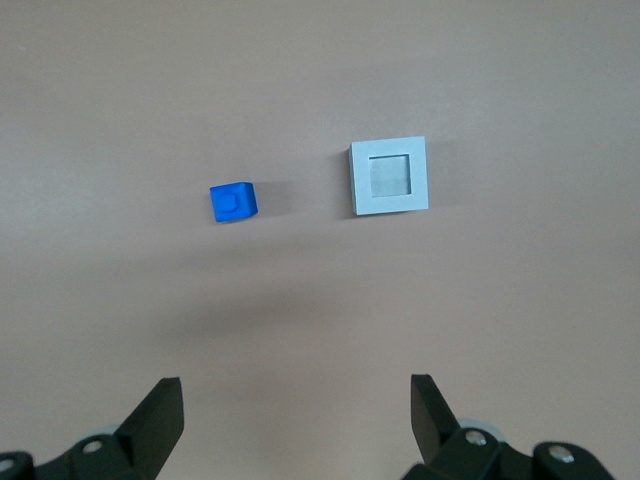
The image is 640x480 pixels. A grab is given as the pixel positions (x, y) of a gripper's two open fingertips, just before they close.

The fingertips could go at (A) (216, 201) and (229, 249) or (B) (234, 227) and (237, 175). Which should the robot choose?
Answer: B

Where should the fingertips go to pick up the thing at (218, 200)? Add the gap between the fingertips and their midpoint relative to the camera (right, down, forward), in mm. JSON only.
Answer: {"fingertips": [[210, 205], [259, 197]], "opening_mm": 69, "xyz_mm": [-121, -53, 520]}

